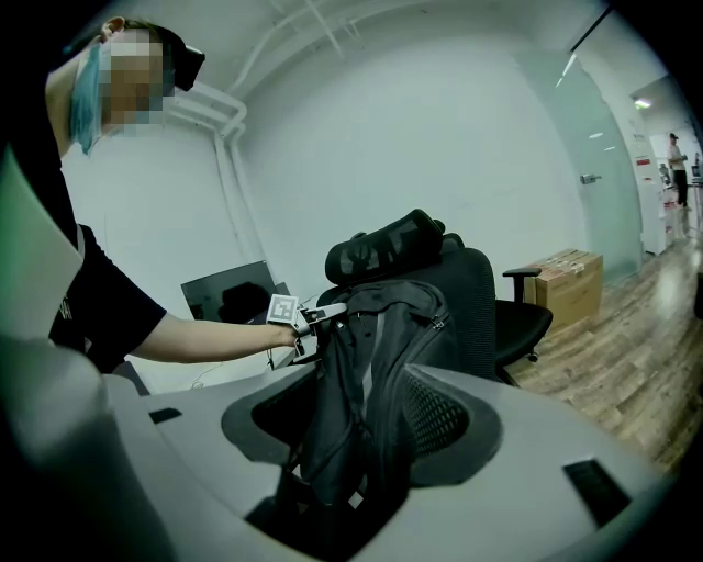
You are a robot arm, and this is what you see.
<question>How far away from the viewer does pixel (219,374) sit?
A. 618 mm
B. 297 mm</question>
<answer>A</answer>
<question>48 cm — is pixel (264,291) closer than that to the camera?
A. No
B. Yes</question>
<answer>A</answer>
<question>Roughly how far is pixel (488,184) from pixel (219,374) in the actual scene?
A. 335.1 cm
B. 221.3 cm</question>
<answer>B</answer>
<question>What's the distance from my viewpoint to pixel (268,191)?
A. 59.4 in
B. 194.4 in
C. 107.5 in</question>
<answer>A</answer>
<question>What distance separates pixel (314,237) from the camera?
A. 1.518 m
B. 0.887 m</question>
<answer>A</answer>
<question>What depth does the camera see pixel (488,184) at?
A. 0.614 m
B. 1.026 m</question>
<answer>B</answer>
